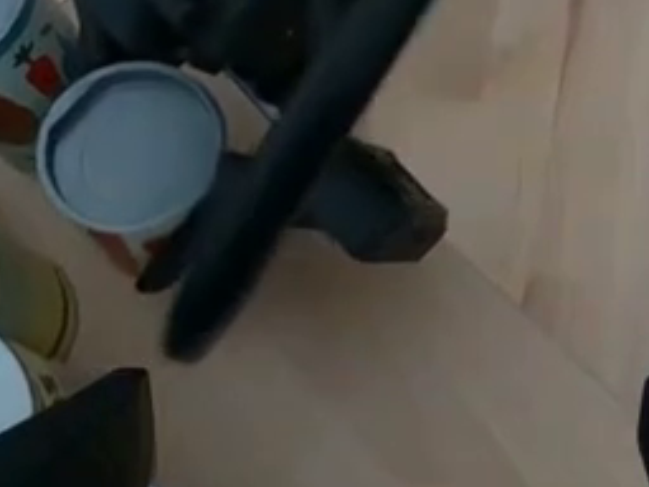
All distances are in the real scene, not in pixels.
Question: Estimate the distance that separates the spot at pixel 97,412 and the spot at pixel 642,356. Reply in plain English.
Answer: Roughly 0.41 meters.

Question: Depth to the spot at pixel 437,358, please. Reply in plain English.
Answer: I'd say 0.31 meters.

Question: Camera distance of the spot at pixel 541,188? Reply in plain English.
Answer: 0.48 meters or so.

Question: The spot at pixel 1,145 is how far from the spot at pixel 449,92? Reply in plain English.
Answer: Somewhere around 0.28 meters.

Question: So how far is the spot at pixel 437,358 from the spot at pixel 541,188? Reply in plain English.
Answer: Straight line: 0.20 meters.

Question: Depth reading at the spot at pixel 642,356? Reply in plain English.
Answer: The spot at pixel 642,356 sits about 0.44 meters away.

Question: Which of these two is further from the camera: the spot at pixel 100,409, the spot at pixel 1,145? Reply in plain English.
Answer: Farther: the spot at pixel 1,145

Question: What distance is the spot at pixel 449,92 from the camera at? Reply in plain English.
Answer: 0.51 meters, roughly.

